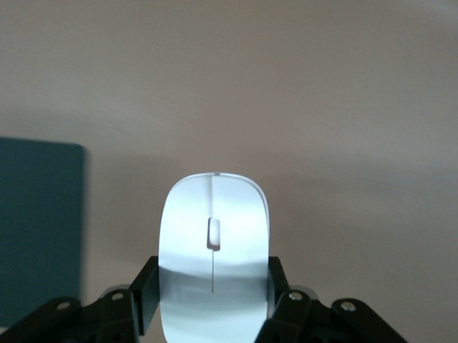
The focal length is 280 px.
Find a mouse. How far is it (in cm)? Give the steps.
Location: (213, 234)
Edges: (159, 257), (268, 257)
Size in pixels = 268 - 159 = 109 px
True size ≈ 5.5 cm
Distance = focal length × true size / size in pixels = 280 × 5.5 / 109 = 14.1 cm
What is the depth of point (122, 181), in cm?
28.2
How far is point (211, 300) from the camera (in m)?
0.14
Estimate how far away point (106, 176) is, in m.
0.28
